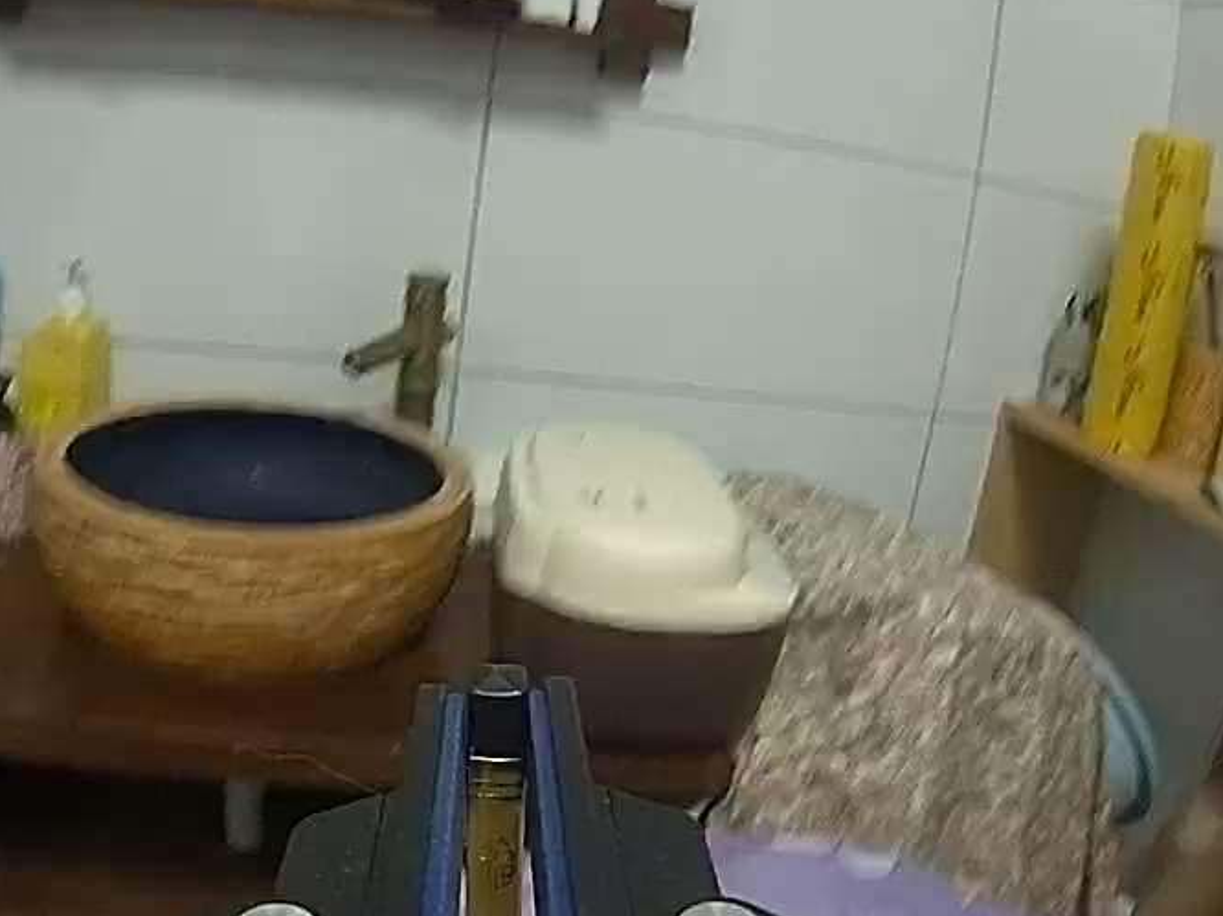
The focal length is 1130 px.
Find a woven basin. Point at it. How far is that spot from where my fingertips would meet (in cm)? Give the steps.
Where the fingertips would meet: pixel (492, 722), depth ≈ 13.1 cm
Woven basin: pixel (212, 535), depth ≈ 79.3 cm
Forward = object depth - fingertip depth = 79.3 - 13.1 = 66.2 cm
Right of the fingertips ≈ -20.3 cm
Down from the fingertips ≈ 4.1 cm
Distance = sqrt(forward^2 + right^2 + down^2) = sqrt(66.2^2 + (-20.3)^2 + 4.1^2) = 69.4 cm
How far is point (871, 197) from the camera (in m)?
1.239
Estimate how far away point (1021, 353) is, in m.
1.322
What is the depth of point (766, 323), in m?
1.267
